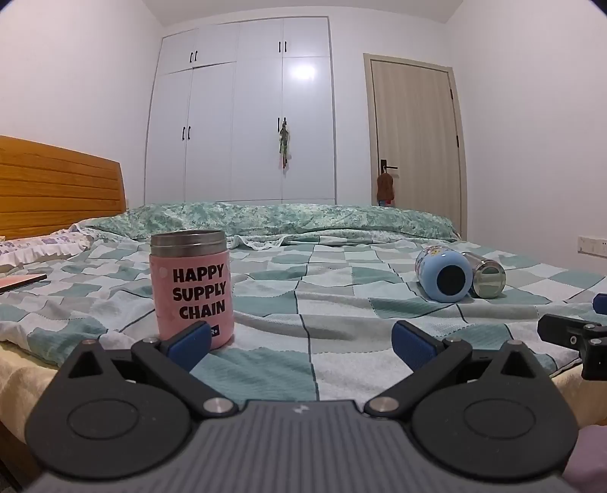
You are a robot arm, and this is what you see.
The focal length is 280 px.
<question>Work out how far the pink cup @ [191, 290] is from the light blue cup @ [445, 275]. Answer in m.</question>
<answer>Approx. 0.338 m</answer>
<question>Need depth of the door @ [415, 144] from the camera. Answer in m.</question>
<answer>Approx. 2.225 m</answer>
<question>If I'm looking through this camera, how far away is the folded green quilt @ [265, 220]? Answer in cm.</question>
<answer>Approx. 118.5 cm</answer>
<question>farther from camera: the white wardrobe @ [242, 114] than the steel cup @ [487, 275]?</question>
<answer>Yes</answer>
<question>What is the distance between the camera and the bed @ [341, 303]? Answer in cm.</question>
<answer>Approx. 38.5 cm</answer>
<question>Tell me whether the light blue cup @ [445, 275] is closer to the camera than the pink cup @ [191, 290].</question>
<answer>No</answer>
